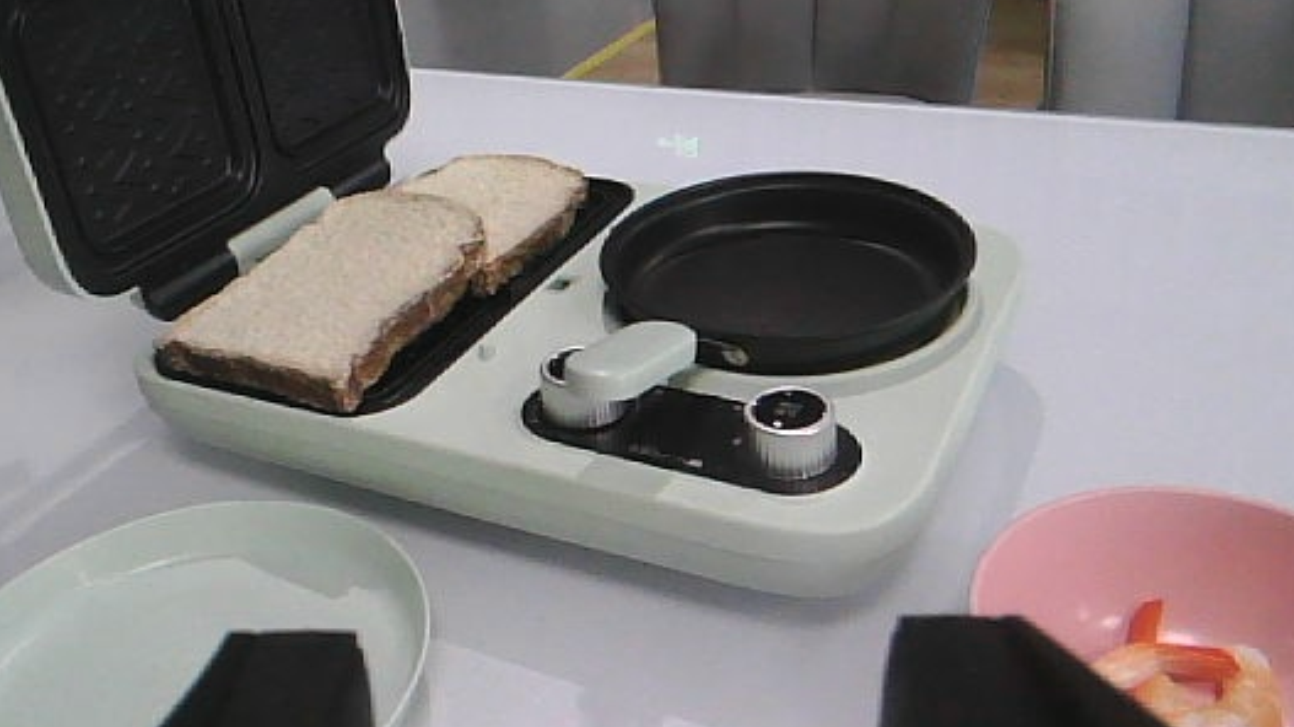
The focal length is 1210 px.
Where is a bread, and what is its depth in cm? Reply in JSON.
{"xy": [313, 325], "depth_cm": 50.4}
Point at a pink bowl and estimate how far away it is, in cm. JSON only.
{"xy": [1246, 571], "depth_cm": 39.2}
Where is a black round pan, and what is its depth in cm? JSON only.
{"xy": [796, 271], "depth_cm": 56.1}
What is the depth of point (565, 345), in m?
0.513
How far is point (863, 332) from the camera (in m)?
0.468
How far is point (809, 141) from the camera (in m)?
0.841
